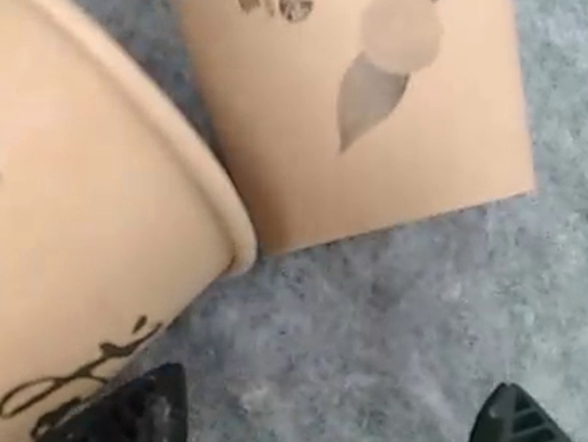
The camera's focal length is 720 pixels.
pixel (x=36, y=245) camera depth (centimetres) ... 8.2
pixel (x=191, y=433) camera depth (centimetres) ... 14.1
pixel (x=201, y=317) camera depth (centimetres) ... 14.9
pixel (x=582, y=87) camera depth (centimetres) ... 20.8
